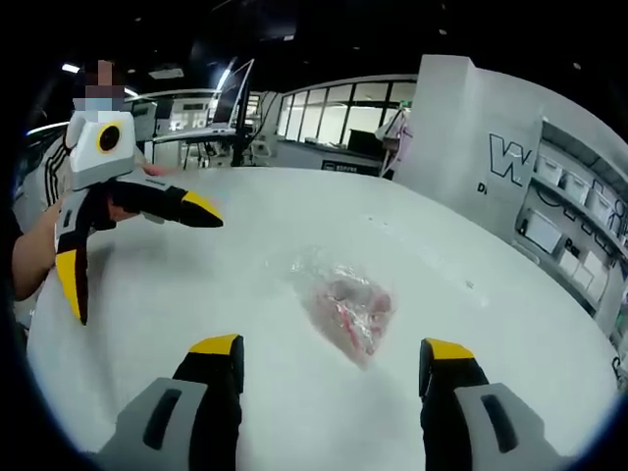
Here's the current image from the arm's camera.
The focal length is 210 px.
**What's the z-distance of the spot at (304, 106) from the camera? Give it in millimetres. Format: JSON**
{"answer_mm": 4521}

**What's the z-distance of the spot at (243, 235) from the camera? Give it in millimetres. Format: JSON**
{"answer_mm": 270}

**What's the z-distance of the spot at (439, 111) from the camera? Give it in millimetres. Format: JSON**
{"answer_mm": 1845}

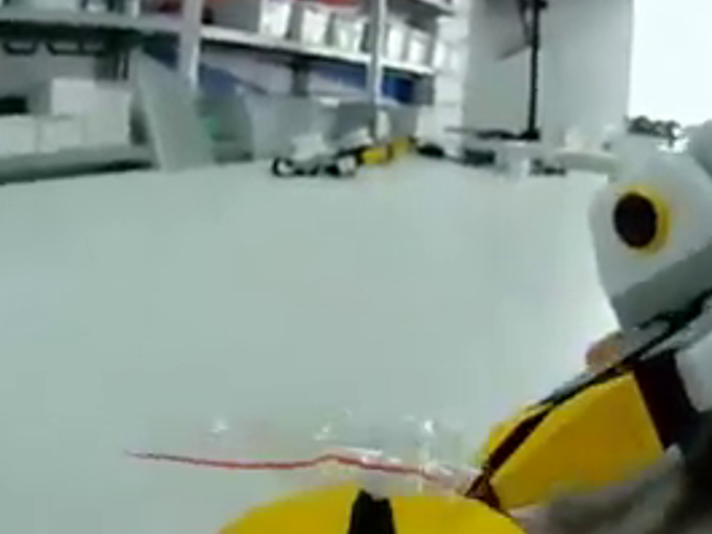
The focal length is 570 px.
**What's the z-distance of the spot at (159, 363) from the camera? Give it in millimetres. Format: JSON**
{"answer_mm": 309}

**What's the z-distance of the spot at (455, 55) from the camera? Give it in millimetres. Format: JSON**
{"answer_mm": 4996}

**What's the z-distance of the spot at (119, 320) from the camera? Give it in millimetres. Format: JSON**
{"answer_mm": 367}

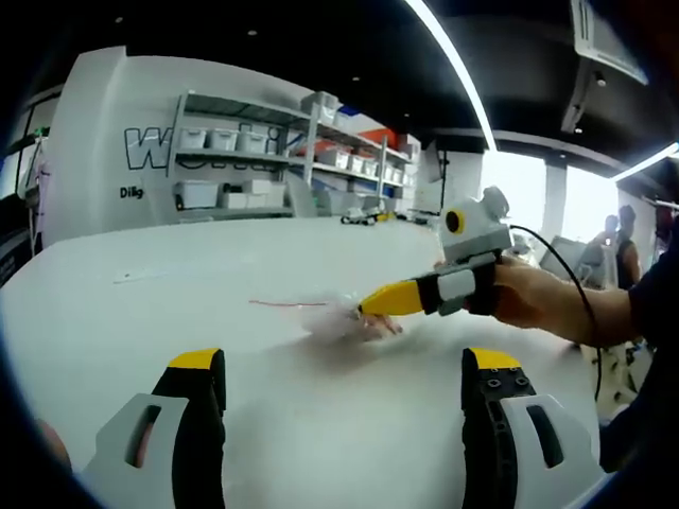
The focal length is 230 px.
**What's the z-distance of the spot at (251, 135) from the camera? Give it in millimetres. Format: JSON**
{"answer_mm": 1998}

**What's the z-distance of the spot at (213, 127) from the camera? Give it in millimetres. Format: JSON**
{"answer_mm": 2049}

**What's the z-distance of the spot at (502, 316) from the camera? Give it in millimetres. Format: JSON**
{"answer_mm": 217}

